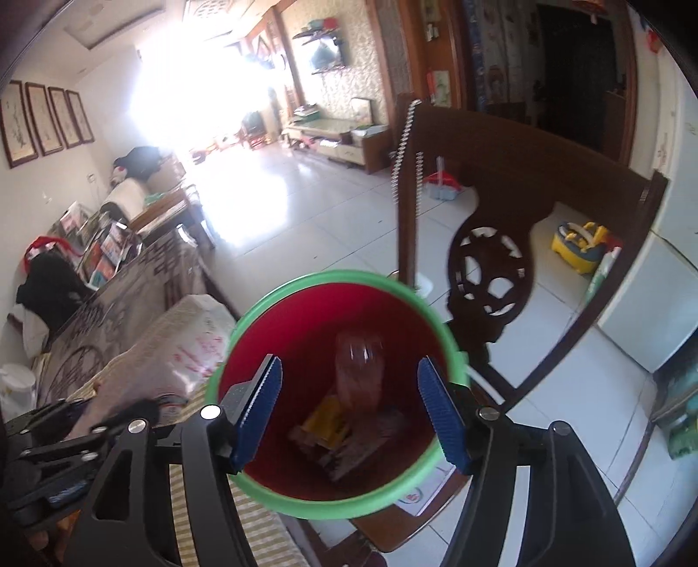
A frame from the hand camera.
the red bin @ (262, 489) camera depth	153 mm.
3D distance between the red bin @ (262, 489) and point (453, 374)	182 mm.
depth reading for point (304, 253)	1711 mm.
depth to point (428, 483)	325 mm.
point (453, 374) camera range	214 mm.
